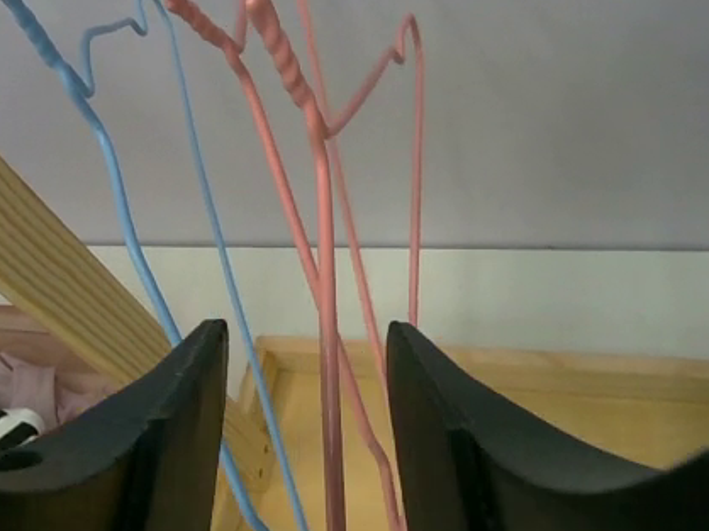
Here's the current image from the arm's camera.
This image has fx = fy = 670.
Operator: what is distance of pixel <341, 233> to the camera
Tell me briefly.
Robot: The picture puts pixel <341, 233> at a depth of 75.1 centimeters.
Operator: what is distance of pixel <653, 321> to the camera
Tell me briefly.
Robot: The picture puts pixel <653, 321> at a depth of 63.8 centimeters.
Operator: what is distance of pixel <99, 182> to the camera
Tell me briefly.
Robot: The picture puts pixel <99, 182> at a depth of 74.4 centimeters.
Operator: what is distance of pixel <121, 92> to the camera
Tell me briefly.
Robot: The picture puts pixel <121, 92> at a depth of 61.5 centimeters.
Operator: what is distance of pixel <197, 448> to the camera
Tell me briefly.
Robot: The picture puts pixel <197, 448> at a depth of 10.7 centimeters.
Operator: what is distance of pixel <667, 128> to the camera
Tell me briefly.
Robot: The picture puts pixel <667, 128> at a depth of 55.4 centimeters.
